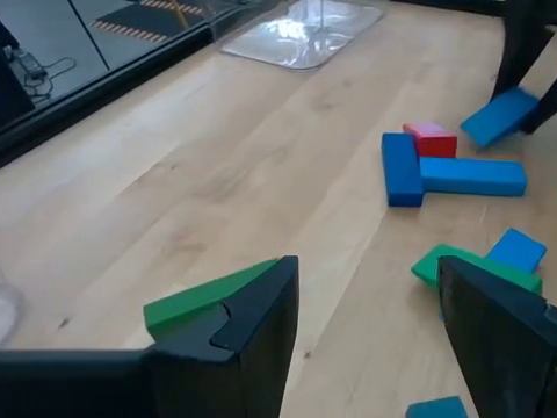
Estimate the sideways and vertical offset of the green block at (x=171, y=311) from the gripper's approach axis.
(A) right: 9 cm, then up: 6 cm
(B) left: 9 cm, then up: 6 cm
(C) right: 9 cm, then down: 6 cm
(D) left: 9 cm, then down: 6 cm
D
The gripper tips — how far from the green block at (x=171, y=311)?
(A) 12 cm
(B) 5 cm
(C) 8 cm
A
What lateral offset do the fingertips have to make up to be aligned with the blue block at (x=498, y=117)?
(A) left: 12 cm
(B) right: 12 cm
B
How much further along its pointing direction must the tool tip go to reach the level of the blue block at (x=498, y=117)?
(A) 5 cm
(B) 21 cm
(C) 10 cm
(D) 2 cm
B
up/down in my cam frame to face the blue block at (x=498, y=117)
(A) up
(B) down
A
